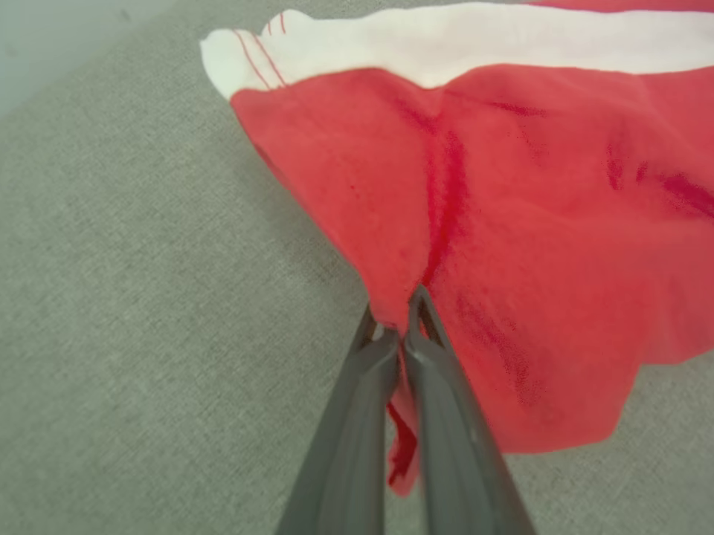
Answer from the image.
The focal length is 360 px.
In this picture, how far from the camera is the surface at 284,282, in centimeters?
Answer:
It's 14.8cm away.
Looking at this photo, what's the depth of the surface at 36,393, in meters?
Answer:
Approximately 0.131m.
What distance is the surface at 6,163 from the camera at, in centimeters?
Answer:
That's 17.4cm.
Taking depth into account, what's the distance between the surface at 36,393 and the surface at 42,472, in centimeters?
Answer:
Roughly 2.8cm in a straight line.
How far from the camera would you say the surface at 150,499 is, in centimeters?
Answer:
Somewhere near 11.9cm.
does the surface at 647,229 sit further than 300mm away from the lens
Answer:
no
